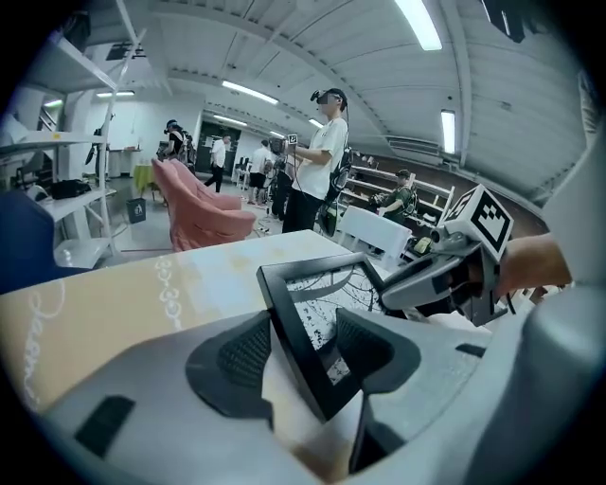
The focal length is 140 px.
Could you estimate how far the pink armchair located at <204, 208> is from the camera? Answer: I'd estimate 72 cm.
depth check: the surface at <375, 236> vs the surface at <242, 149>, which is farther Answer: The surface at <242, 149> is further away.
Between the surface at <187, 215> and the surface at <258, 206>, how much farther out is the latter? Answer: 286 cm more distance.
